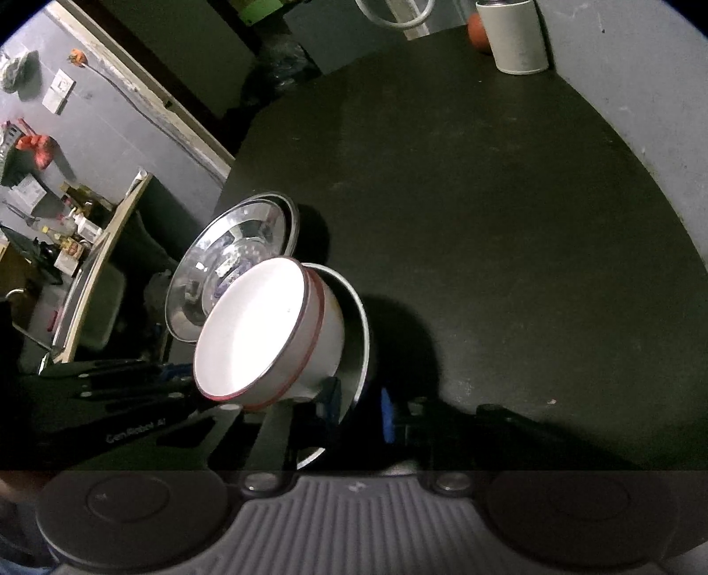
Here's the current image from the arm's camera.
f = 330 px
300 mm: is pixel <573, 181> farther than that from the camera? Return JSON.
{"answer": false}

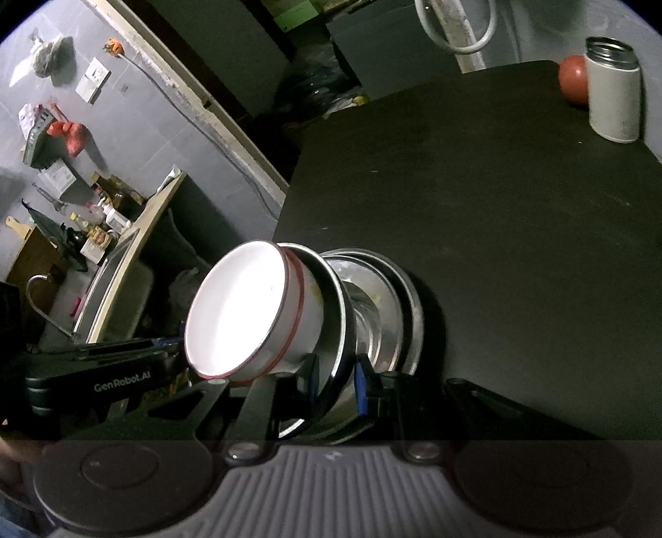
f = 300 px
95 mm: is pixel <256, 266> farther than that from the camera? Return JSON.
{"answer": true}

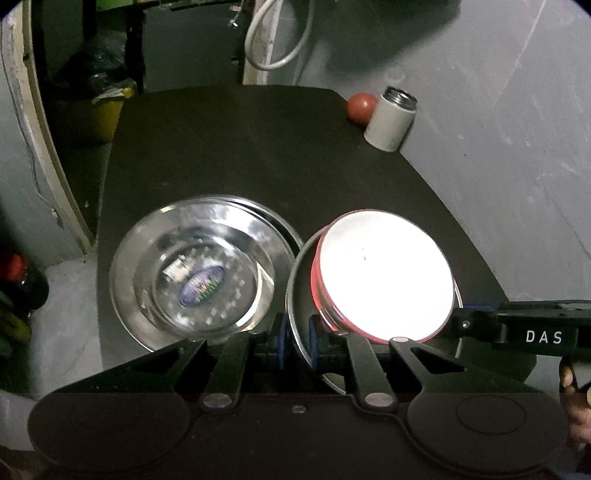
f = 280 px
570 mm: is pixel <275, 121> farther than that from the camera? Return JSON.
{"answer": false}

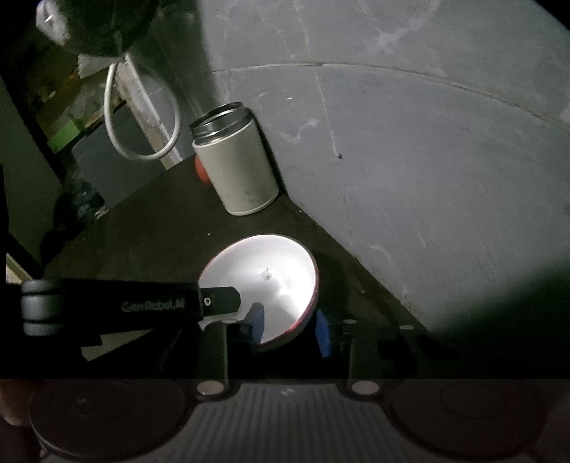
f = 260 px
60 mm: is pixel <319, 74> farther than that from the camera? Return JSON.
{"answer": true}

